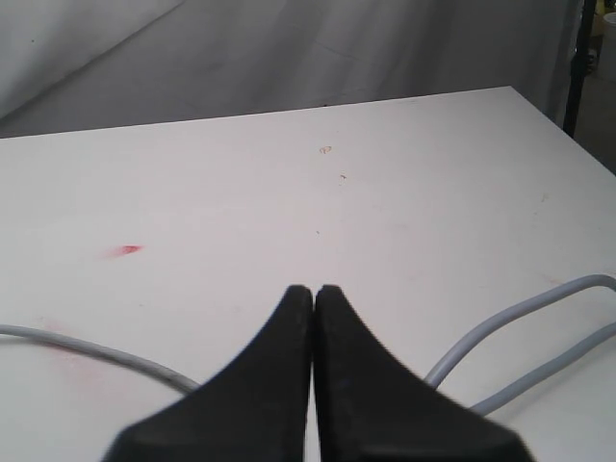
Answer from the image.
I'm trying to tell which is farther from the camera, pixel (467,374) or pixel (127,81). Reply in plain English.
It's pixel (127,81).
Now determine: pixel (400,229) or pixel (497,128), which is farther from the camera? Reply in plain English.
Pixel (497,128) is the more distant one.
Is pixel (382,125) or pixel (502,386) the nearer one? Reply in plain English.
Pixel (502,386) is nearer the lens.
